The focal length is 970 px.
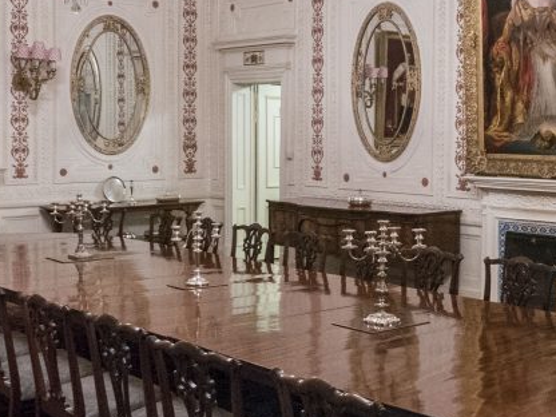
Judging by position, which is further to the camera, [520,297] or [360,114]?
[360,114]

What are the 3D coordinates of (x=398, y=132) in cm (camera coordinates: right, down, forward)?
(116, -72, 922)

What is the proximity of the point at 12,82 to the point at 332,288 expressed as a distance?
6.08m

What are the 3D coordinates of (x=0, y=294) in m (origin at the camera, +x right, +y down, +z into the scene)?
(-1.28, 0.40, 4.74)

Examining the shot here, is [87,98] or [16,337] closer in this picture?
[16,337]

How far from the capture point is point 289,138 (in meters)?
10.5

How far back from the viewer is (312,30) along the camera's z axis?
10.1m

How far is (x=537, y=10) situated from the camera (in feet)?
25.3

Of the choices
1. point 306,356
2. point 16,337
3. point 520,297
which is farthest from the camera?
point 16,337

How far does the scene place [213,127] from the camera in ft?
38.2

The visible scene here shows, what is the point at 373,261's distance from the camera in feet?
17.7

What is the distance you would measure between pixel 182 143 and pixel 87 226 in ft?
13.7

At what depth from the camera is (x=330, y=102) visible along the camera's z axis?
32.7 ft

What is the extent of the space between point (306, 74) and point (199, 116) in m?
1.85

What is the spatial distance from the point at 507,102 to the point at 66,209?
4.67 meters

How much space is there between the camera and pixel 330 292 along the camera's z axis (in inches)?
203

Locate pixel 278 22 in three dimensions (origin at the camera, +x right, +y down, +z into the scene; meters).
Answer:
(0.01, -2.03, 10.58)

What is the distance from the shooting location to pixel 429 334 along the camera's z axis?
4079 mm

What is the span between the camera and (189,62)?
1147 cm

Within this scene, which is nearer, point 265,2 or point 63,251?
point 63,251

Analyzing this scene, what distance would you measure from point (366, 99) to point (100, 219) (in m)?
3.08

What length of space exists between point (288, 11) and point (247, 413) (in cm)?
668

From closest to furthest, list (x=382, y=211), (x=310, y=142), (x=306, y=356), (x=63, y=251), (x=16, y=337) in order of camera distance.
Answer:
1. (x=306, y=356)
2. (x=16, y=337)
3. (x=63, y=251)
4. (x=382, y=211)
5. (x=310, y=142)
